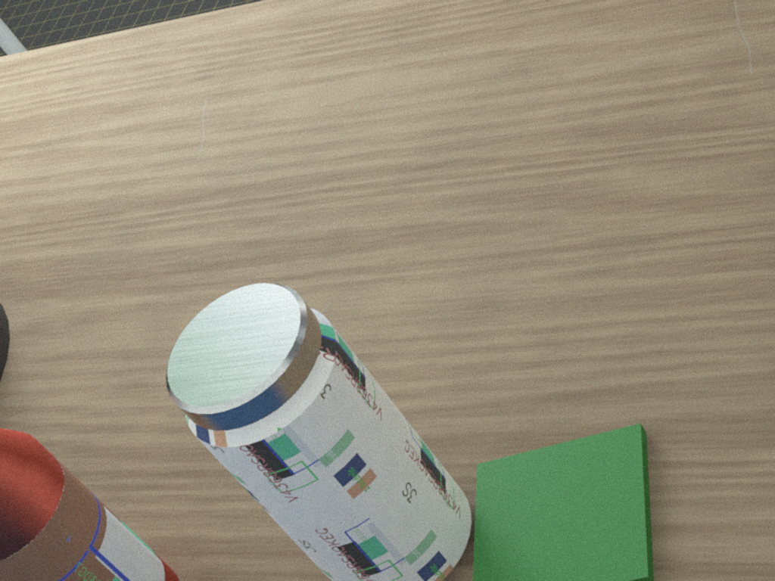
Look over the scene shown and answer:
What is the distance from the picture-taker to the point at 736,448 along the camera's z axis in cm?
68.0

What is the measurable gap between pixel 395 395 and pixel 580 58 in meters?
0.23

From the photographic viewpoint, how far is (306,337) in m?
0.62

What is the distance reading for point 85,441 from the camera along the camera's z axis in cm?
88.4

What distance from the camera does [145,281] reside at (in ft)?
3.12

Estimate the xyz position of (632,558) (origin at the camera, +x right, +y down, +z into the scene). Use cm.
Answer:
(9.8, 10.7, 66.1)

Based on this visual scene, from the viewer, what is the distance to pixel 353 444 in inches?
25.37

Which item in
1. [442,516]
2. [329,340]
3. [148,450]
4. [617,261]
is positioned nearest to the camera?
[329,340]

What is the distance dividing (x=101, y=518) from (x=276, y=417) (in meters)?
0.15

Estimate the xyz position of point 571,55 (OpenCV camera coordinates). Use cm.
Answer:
(10.0, -12.8, 90.0)

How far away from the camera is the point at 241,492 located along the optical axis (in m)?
0.80

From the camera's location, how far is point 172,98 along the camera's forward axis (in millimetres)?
1068

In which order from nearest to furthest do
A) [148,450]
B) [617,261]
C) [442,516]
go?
[442,516] < [617,261] < [148,450]

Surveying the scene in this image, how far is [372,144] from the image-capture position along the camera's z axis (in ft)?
3.06

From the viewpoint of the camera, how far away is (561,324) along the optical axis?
77.3 centimetres

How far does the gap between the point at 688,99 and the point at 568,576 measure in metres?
0.28

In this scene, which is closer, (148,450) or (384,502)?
(384,502)

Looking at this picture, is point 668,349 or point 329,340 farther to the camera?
point 668,349

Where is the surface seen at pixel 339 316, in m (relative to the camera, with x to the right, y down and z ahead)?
(-0.025, 0.013, 0.852)

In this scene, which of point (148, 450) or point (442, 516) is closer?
point (442, 516)

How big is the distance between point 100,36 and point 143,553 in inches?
20.32

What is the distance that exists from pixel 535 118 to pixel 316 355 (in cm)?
29.7

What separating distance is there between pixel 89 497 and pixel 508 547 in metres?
0.19
